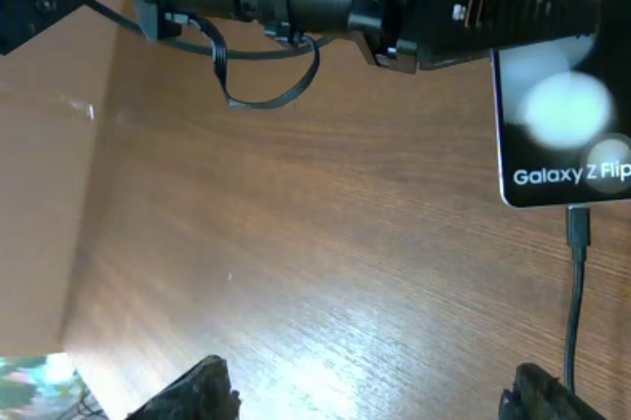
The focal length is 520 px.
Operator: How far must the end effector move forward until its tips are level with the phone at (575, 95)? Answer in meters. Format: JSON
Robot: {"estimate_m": 0.162}
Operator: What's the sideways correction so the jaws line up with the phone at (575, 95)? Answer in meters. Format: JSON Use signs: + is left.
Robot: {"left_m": -0.091}
